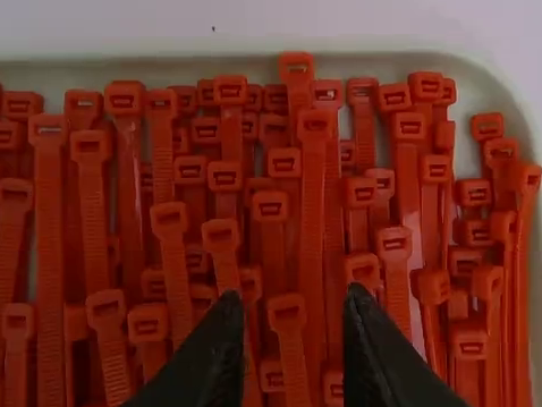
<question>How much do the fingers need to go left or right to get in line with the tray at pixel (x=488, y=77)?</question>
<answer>0.060 m right</answer>
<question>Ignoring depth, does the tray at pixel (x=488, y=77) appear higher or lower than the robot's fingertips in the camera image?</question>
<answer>higher</answer>
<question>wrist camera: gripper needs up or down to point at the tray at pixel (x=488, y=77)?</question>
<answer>up</answer>
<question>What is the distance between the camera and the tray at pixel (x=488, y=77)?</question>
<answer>roughly 0.136 m</answer>
